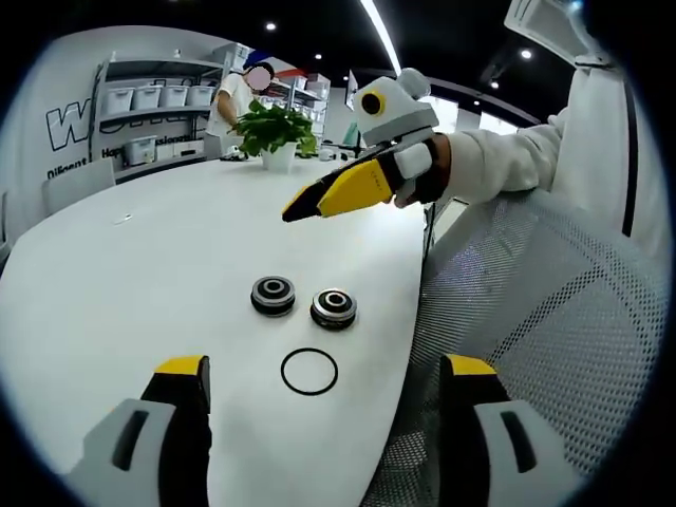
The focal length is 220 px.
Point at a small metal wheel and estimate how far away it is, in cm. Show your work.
Position in the image: (273, 293)
Endpoints: (250, 296), (294, 296)
Size in the image = 294 - 250 = 44 px
Physical size ≈ 4.2 cm
Depth = focal length · physical size / size in the image = 220 · 4.2 / 44 = 21.0 cm
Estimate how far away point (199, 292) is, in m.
0.211
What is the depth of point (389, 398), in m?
0.142
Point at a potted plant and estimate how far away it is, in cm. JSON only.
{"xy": [276, 131], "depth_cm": 74.9}
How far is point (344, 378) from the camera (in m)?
0.156
